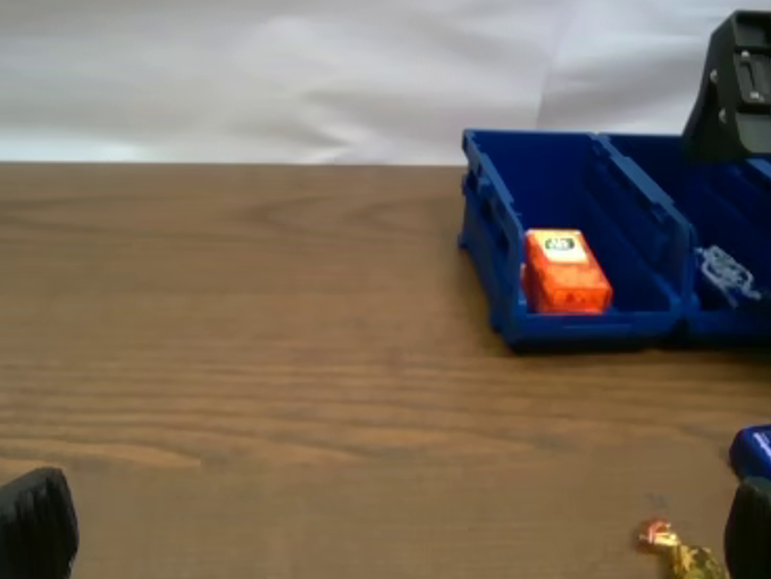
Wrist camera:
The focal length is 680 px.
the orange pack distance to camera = 15 in
